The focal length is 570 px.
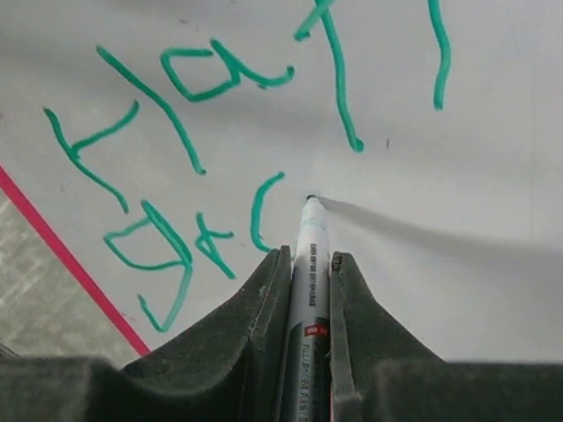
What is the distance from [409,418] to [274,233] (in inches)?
7.11

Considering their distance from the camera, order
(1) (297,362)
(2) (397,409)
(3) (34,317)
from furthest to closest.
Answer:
(3) (34,317)
(1) (297,362)
(2) (397,409)

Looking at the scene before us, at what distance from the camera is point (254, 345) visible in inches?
3.48

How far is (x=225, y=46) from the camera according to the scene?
16.7 centimetres

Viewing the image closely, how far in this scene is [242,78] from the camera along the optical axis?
0.567 feet

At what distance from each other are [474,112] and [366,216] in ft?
0.175

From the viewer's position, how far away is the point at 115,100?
0.186 m

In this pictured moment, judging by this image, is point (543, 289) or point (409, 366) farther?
point (543, 289)

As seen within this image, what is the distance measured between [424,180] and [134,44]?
0.326ft

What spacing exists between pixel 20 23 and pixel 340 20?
3.76 inches

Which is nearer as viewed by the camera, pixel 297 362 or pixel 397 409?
pixel 397 409

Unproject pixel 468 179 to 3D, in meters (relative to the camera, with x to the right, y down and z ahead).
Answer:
(0.061, -0.010, 0.181)

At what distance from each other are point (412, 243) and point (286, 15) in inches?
3.62

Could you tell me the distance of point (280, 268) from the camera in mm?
134

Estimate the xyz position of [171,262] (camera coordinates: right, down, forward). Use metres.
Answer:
(-0.043, 0.020, 0.230)

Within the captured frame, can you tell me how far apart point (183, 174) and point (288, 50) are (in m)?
0.061

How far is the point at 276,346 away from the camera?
10.8cm

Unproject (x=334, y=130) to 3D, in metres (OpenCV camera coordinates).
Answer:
(0.017, -0.025, 0.179)

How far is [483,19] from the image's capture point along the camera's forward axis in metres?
0.148

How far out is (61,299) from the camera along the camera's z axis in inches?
16.71

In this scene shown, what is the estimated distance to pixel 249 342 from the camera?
0.294 ft

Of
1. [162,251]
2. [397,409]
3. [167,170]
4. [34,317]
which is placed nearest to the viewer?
[397,409]

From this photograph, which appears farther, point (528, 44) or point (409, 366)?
point (528, 44)
